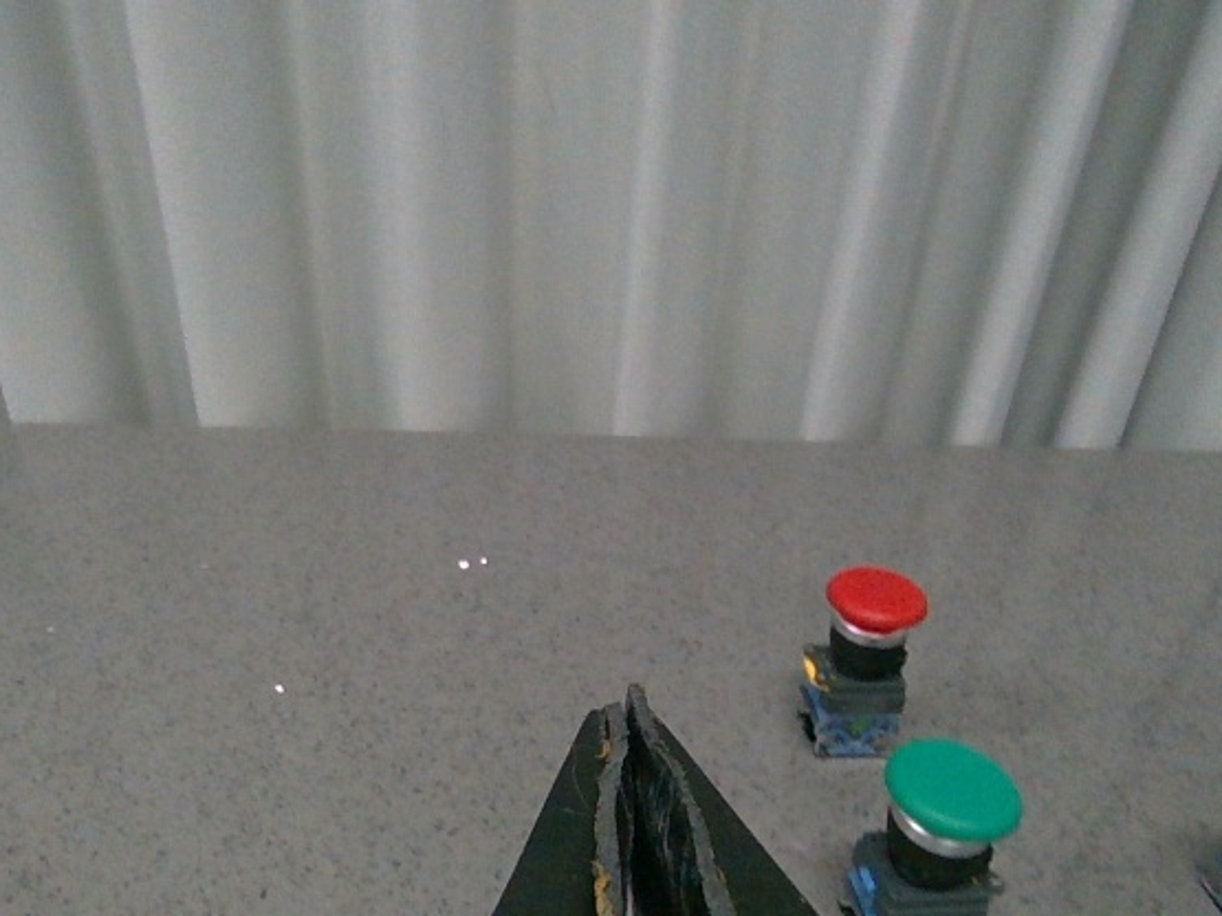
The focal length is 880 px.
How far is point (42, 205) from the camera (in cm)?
60.6
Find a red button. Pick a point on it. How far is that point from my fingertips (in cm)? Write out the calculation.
Where the fingertips would meet: at (614, 701), depth ≈ 10.2 cm
Red button: at (875, 600), depth ≈ 33.8 cm
Forward = object depth − fingertip depth = 33.8 − 10.2 = 23.6 cm
Right of the fingertips ≈ 12.5 cm
Down from the fingertips ≈ 0.4 cm
Straight-line distance = √(forward² + right² + down²) = √(23.6² + 12.5² + 0.4²) = 26.7 cm
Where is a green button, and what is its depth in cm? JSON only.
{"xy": [954, 791], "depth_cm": 25.2}
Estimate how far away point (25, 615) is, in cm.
45.8
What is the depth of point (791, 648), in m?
0.439
